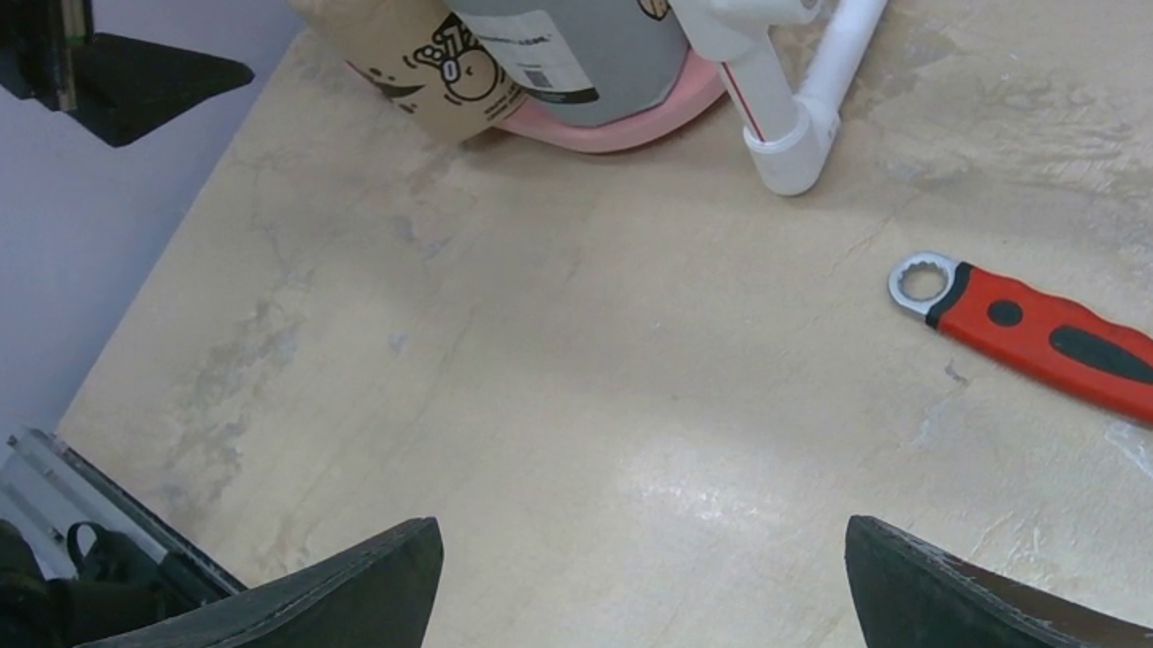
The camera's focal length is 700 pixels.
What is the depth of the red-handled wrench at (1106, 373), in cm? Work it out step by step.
Physical size: about 3.3 cm
Endpoints: (1094, 402), (1126, 328)
Size in the image = sqrt((1126 - 1094)^2 + (402 - 328)^2) = 81 px
Distance = focal length * physical size / size in the image = 700 * 3.3 / 81 = 28.5 cm
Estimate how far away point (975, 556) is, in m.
0.283
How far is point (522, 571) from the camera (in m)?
0.367
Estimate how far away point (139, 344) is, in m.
0.598
